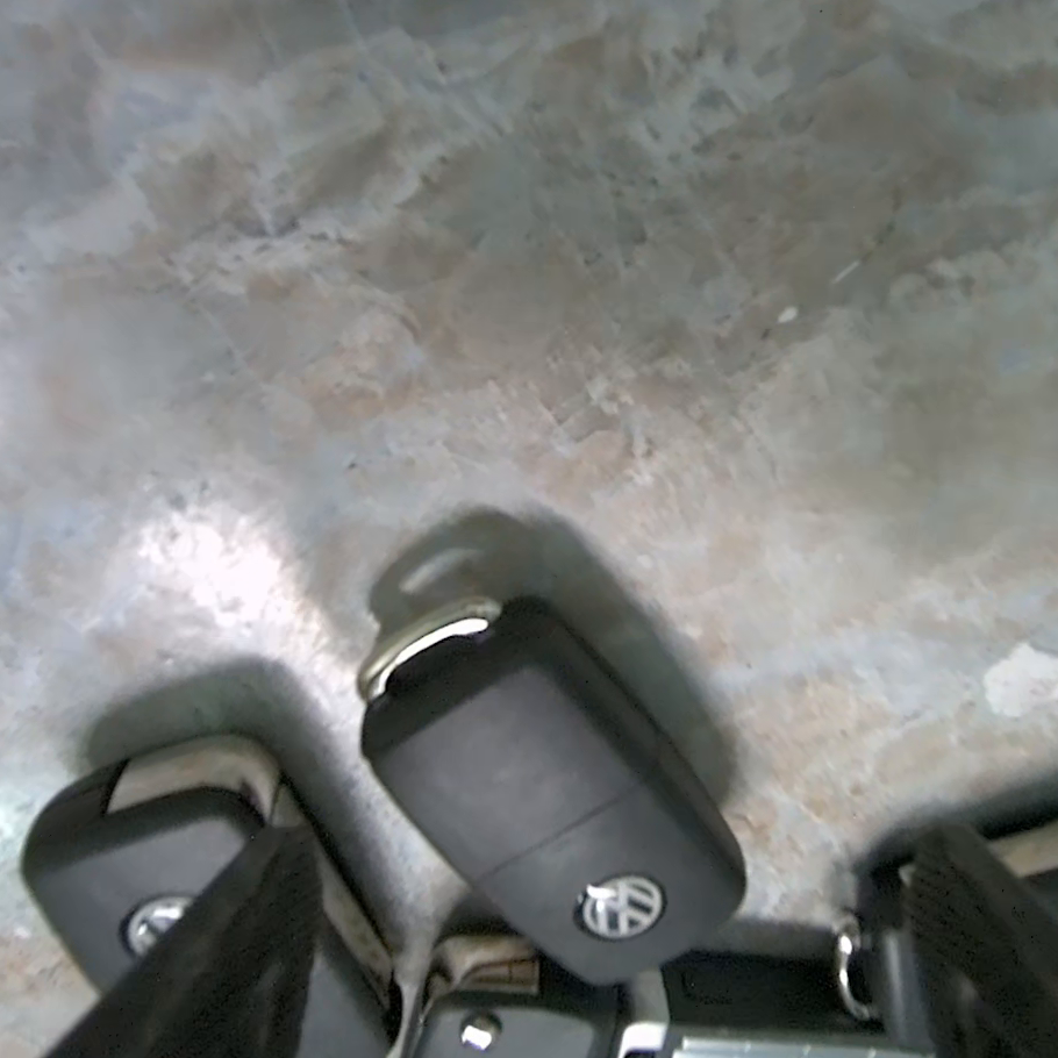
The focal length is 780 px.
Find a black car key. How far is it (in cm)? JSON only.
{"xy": [523, 760], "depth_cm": 10.7}
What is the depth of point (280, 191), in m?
0.090
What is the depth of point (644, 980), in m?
0.139
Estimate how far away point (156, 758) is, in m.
0.108
